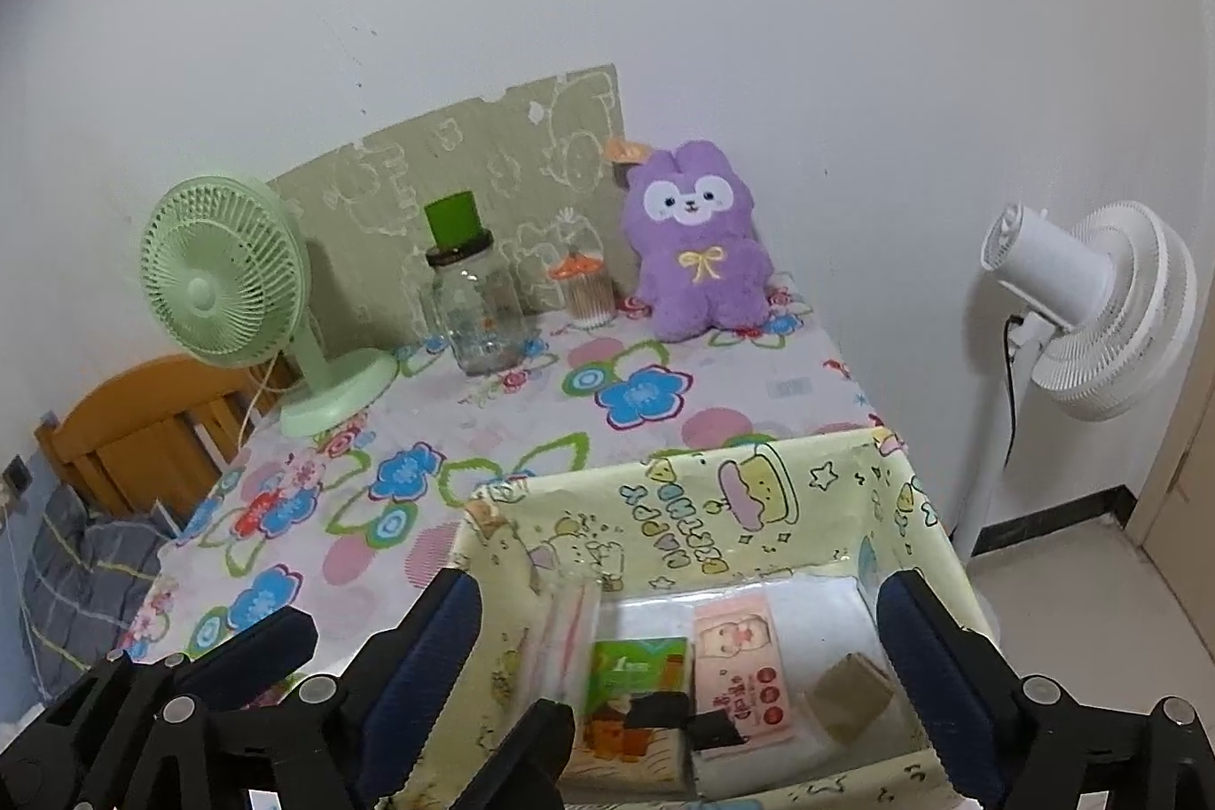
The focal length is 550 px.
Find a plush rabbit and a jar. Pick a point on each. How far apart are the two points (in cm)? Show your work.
Plush rabbit: at (704, 277), depth ≈ 51.0 cm
Jar: at (467, 301), depth ≈ 50.7 cm
Difference across the image ≈ 23.5 cm
Depth difference = 51.0 − 50.7 = 0.3 cm
Total distance = √(difference across the image² + depth difference²) = √(23.5² + 0.3²) = 23.5 cm
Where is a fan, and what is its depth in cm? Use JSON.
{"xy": [226, 277], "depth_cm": 36.8}
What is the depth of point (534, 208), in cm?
59.4
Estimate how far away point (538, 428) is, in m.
0.456
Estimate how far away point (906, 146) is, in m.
0.573
